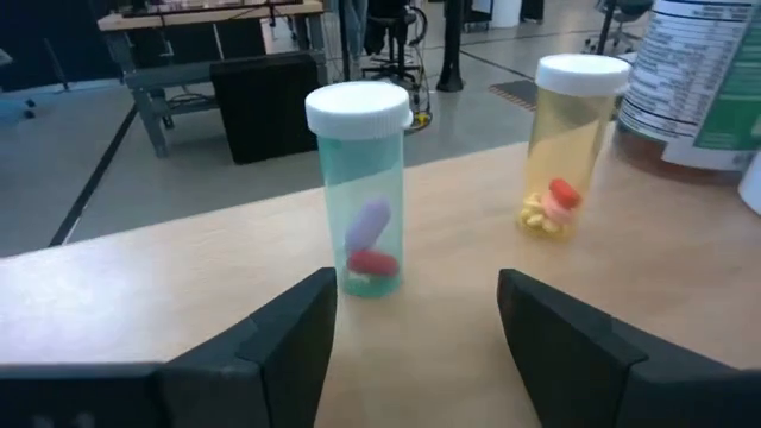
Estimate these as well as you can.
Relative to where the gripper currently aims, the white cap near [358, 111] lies 1.6 cm to the left and 4.7 cm up.
